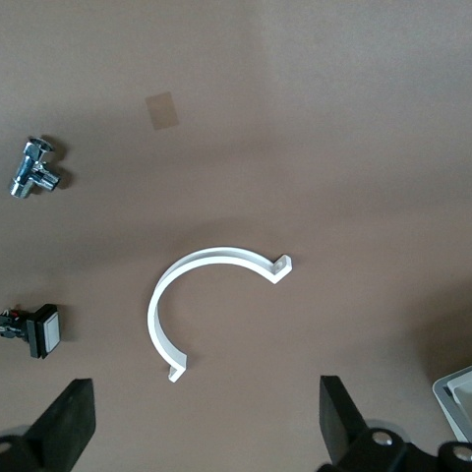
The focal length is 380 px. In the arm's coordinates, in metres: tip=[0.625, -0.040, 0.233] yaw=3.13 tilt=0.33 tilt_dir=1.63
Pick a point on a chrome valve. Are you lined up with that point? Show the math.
Chrome valve: pixel (34, 167)
Spot straight below the gripper: (215, 206)
Gap right in the image ≈ -0.163 m
Gap up in the image ≈ 0.048 m
Image right, in the arm's axes = (cos(yaw), sin(yaw)) = (cos(3.13), sin(3.13)) = (-1.000, 0.012)
Image up, in the arm's axes = (-sin(yaw), cos(yaw)) = (-0.012, -1.000)
Move = gap right × image right + gap up × image up = -0.163 × (-1.000, 0.012) + 0.048 × (-0.012, -1.000) = (0.162, -0.050) m
New position = tip + move = (0.625, -0.040) + (0.162, -0.050) = (0.787, -0.090) m
Length of the move = √(0.162² + (-0.050)²) = 0.170 m
Lined up (within 0.02 m)? 0.170 ≥ 0.02, so no
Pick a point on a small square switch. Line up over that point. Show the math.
Small square switch: pixel (34, 331)
Spot straight below the gripper: (215, 206)
Gap right in the image ≈ -0.193 m
Gap up in the image ≈ -0.119 m
Image right, in the arm's axes = (cos(yaw), sin(yaw)) = (cos(3.13), sin(3.13)) = (-1.000, 0.012)
Image up, in the arm's axes = (-sin(yaw), cos(yaw)) = (-0.012, -1.000)
Move = gap right × image right + gap up × image up = -0.193 × (-1.000, 0.012) + (-0.119) × (-0.012, -1.000) = (0.194, 0.117) m
New position = tip + move = (0.625, -0.040) + (0.194, 0.117) = (0.819, 0.077) m
Length of the move = √(0.194² + 0.117²) = 0.227 m
Lined up to begin with (within 0.02 m)? 0.227 ≥ 0.02, so no
